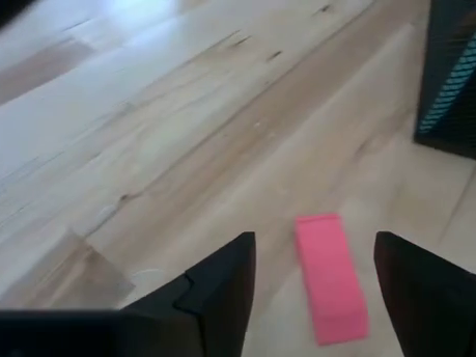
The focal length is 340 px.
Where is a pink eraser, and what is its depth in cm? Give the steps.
Position in the image: (337, 302)
Edge pixels: (319, 215), (344, 340)
Apparent size = √((344 - 319)² + (340 - 215)²) = 127 px
True size ≈ 5.3 cm
Distance from the camera = focal length · true size / apparent size = 340 · 5.3 / 127 = 14.2 cm
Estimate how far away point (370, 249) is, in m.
0.145
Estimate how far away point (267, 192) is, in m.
0.158
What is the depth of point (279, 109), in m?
0.192
